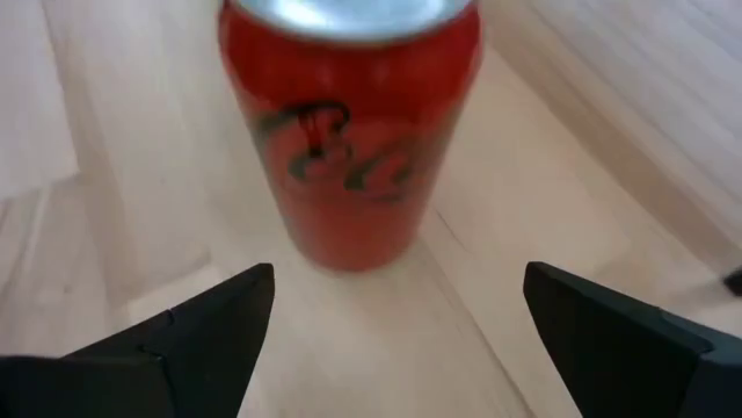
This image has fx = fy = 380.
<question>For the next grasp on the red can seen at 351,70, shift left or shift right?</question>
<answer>left</answer>
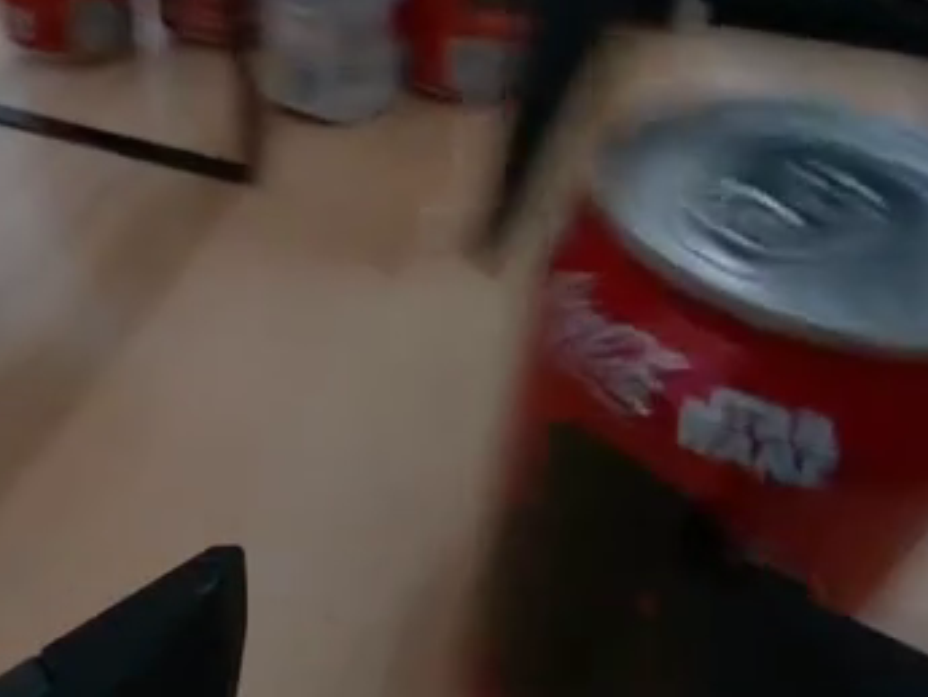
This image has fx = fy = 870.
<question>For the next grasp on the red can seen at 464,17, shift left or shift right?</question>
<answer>right</answer>
